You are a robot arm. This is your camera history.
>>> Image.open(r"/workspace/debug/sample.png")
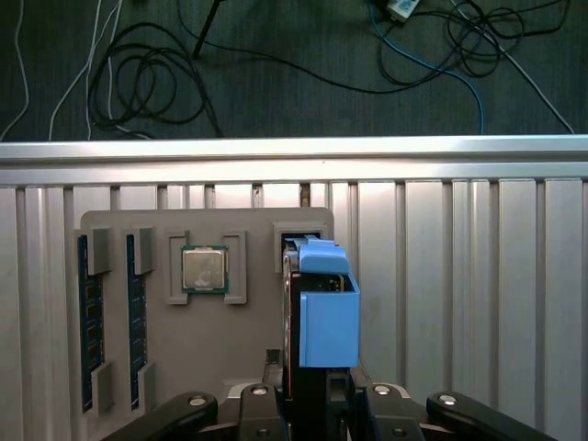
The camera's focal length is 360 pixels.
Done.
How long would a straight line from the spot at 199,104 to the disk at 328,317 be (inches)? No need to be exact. 45
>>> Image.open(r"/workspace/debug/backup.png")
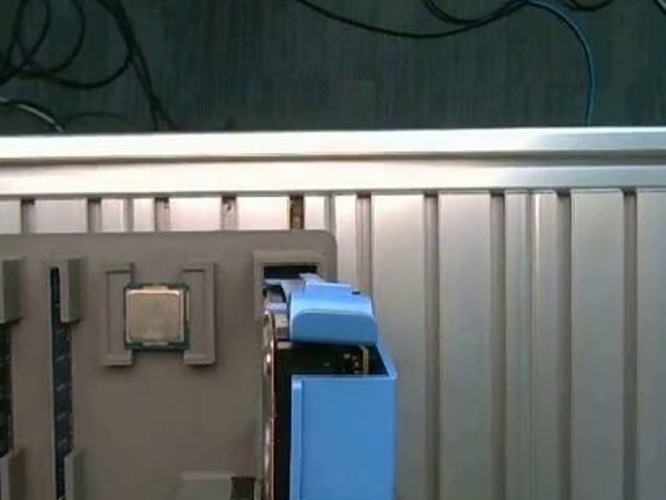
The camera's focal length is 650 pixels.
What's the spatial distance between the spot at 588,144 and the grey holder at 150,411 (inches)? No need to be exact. 12
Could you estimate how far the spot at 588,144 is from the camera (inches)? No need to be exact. 16
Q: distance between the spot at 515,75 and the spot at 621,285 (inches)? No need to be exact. 37
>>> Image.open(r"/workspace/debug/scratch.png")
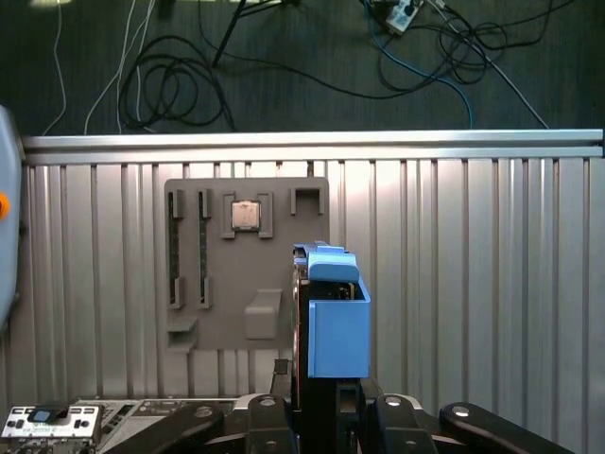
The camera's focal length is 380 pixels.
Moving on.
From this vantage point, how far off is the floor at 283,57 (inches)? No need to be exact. 52
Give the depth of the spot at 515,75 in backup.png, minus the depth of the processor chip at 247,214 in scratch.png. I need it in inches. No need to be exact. 32
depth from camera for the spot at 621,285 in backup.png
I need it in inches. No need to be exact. 16
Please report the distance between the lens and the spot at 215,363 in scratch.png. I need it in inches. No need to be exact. 19
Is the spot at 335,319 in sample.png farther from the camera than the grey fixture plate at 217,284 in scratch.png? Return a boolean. false
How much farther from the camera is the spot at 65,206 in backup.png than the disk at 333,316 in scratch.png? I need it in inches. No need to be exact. 10
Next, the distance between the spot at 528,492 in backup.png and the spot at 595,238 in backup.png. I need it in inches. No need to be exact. 6
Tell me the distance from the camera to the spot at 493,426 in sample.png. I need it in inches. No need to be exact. 4
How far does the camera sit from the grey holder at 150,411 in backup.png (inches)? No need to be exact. 14
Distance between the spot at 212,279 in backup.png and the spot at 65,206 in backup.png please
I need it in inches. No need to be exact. 4
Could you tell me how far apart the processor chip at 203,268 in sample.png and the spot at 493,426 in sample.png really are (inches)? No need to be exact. 9
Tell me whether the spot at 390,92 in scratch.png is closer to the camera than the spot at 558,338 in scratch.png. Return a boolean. false
